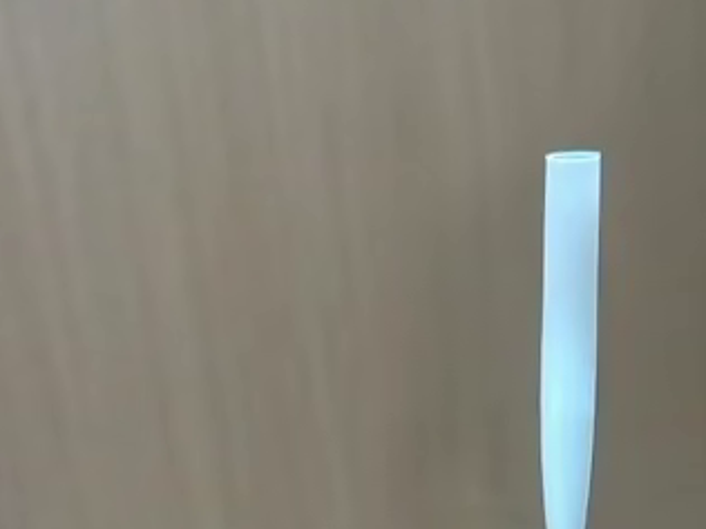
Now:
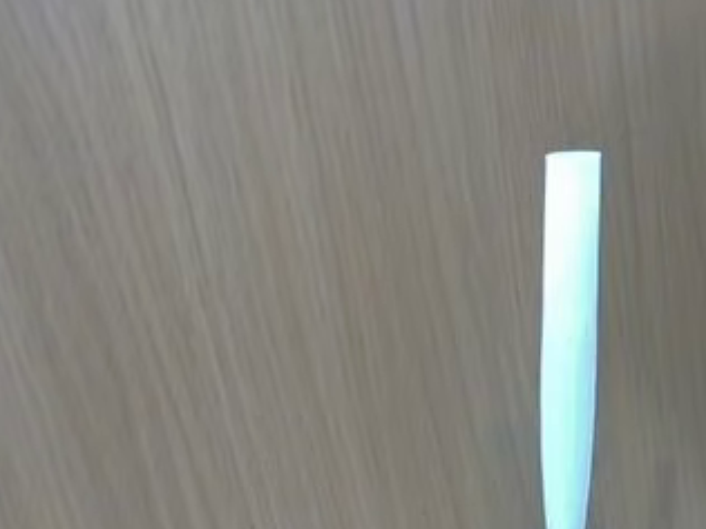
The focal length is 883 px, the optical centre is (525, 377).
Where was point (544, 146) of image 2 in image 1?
[408, 249]
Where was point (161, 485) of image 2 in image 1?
out of view
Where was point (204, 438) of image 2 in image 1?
[66, 503]
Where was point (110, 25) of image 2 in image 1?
[5, 122]
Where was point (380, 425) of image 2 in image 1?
[240, 497]
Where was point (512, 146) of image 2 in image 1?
[379, 248]
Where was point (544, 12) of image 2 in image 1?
[413, 132]
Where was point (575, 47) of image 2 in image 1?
[440, 164]
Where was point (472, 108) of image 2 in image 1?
[342, 213]
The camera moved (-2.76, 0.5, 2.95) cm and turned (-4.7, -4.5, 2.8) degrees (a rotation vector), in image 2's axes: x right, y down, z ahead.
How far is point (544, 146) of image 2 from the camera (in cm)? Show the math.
Same point in image 1: (408, 249)
Lens distortion: small
Without the rotation = (408, 249) rotated by (4.7, 4.5, -2.8) degrees = (469, 180)
Shift in x = 469 - 544 = -75 px
Pixels from centre = 469 - 525 = -56 px
Depth = (focal length * move right - pixels from centre * move ahead) / shift = (883 * (-2.76) - (-56) * 2.95) / (-75) = (-2437.08 - (-165.2)) / (-75) = -2271.88 / (-75) = 30.3 cm
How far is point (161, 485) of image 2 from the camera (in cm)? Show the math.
Same point in image 1: out of view, so can't triangulate
Depth by eye ≈ 27.9 cm
